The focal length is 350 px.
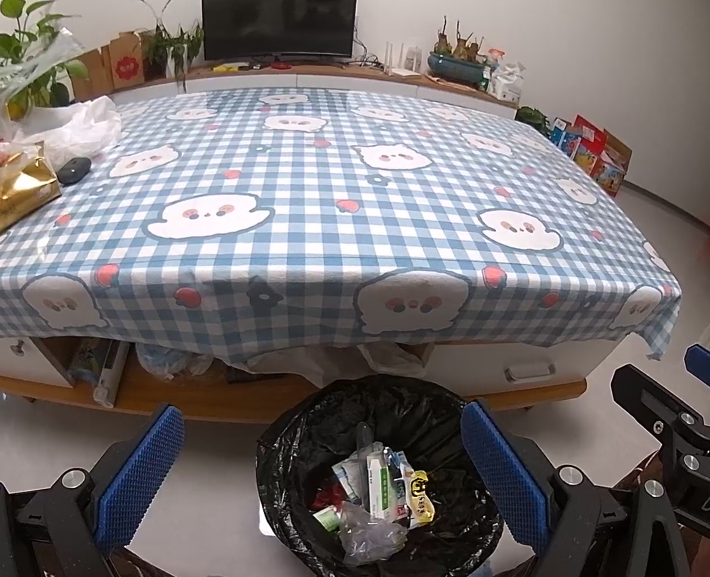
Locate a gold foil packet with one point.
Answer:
[5,198]

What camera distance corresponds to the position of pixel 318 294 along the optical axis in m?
0.28

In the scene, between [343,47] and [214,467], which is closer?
[214,467]

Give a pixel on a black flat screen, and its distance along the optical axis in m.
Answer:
(279, 18), 1.239 m

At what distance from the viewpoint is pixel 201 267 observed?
10.09 inches

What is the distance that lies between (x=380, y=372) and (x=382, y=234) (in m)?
0.21

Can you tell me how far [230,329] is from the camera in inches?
11.52

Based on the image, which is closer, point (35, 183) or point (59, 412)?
point (35, 183)

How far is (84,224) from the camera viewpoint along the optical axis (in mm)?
282

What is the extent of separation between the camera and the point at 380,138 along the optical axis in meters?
0.49

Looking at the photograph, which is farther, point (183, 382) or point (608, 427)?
point (608, 427)

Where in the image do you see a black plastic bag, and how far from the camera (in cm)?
(442, 427), 44.8 cm

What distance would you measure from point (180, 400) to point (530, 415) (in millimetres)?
736

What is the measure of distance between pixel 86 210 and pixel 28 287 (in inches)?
4.58

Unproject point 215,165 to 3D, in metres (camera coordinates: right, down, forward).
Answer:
(-0.166, -0.153, 0.381)

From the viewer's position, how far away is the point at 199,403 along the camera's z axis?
1.540 feet

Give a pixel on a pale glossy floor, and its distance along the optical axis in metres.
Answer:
(223, 483), 0.524 metres

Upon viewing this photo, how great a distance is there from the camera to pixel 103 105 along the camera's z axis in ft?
1.40

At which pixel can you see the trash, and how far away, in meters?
(380, 500), 0.420 meters

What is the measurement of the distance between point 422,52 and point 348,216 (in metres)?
1.71

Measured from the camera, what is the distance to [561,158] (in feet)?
2.04

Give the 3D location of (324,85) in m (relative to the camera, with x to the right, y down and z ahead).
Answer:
(-0.118, -0.944, 1.410)
